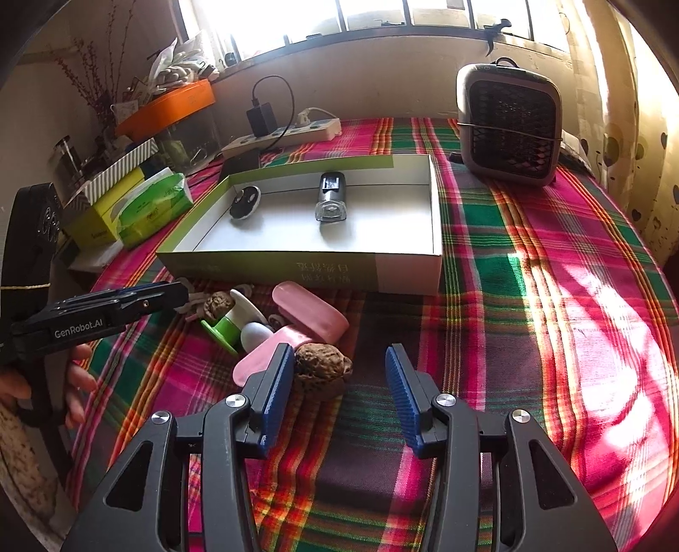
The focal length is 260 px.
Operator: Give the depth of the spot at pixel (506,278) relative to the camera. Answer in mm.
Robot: Its depth is about 154 millimetres.
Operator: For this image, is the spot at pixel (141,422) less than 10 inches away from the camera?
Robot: Yes
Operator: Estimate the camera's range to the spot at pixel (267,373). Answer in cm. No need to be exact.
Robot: Somewhere near 9 centimetres.
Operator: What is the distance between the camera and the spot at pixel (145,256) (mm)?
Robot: 286 millimetres, roughly.
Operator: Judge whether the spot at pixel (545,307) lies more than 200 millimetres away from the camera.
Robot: No
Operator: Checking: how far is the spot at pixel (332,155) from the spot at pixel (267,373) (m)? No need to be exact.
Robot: Around 0.33 metres, point to point.
